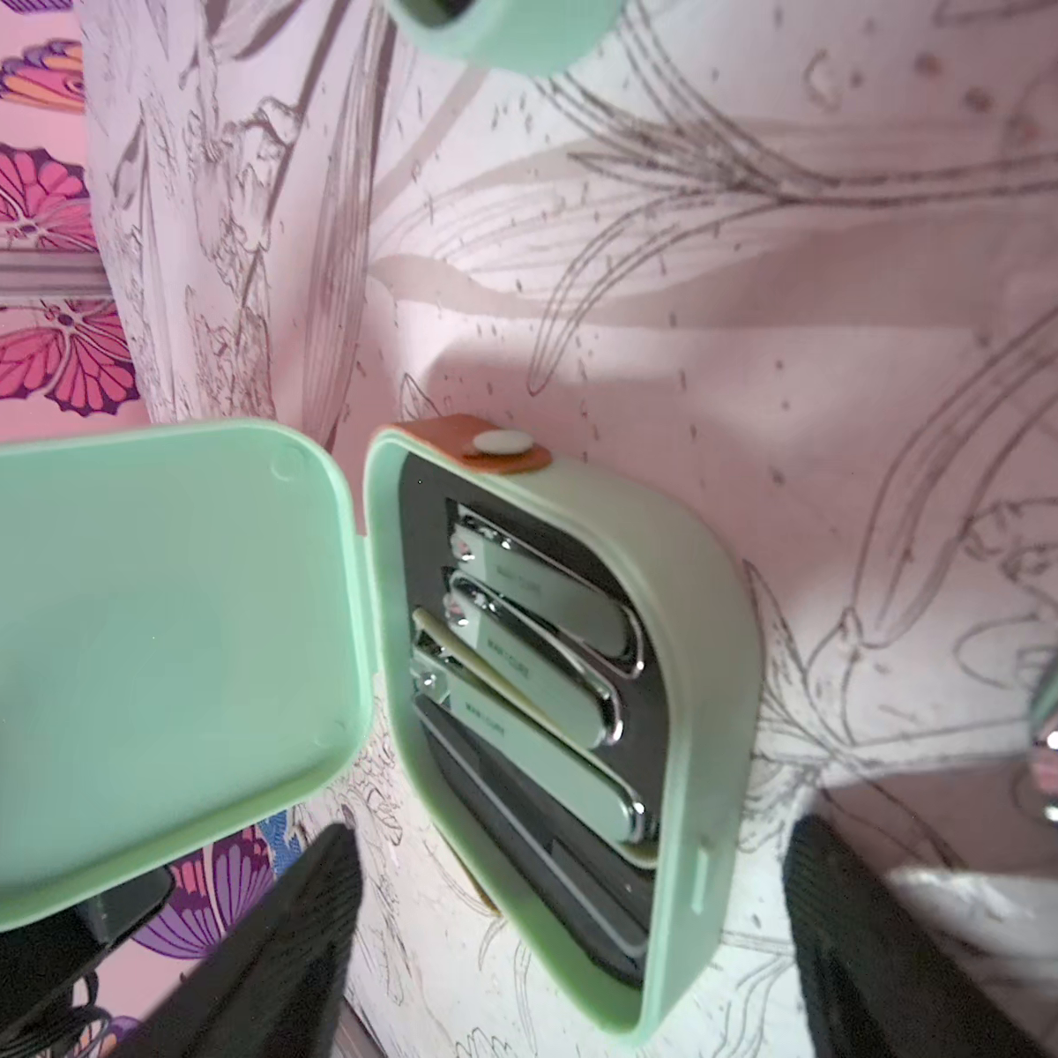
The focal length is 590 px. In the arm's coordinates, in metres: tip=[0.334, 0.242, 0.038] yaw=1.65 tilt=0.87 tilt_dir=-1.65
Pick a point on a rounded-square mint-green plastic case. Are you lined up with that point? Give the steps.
Rounded-square mint-green plastic case: at (68, 644)
Where the gripper would land if it went straight down: (637, 812)
Gap right in the picture ≈ -0.099 m
Gap up in the picture ≈ 0.014 m
Picture right, in the arm's axes = (cos(yaw), sin(yaw)) = (cos(1.65), sin(1.65)) = (-0.079, 0.997)
Picture up, in the arm's axes = (-sin(yaw), cos(yaw)) = (-0.997, -0.079)
Move = gap right × picture right + gap up × picture up = -0.099 × (-0.079, 0.997) + 0.014 × (-0.997, -0.079) = (-0.006, -0.100) m
Goal = tip + move = (0.334, 0.242) + (-0.006, -0.100) = (0.328, 0.142) m
Distance to move = √((-0.006)² + (-0.100)²) = 0.100 m
Lined up (within 0.02 m)? 0.100 ≥ 0.02, so no
